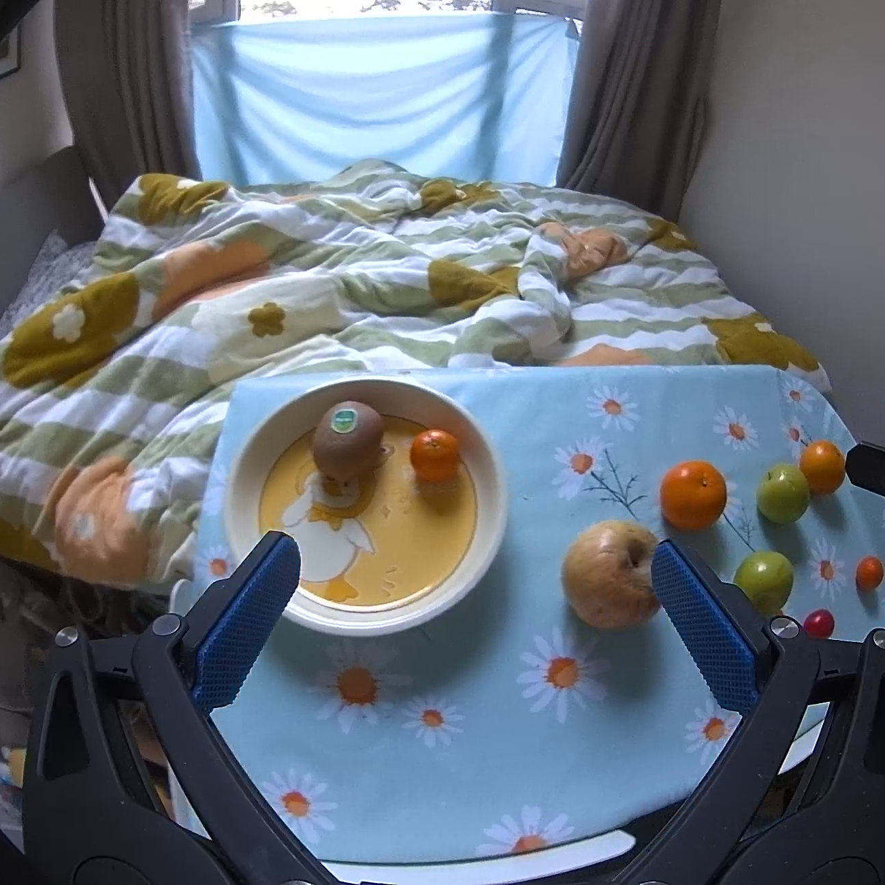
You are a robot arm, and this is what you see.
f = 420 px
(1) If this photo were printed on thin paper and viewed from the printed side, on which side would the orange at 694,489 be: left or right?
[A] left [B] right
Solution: [B] right
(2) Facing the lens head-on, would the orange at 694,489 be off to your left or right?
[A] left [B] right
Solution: [A] left
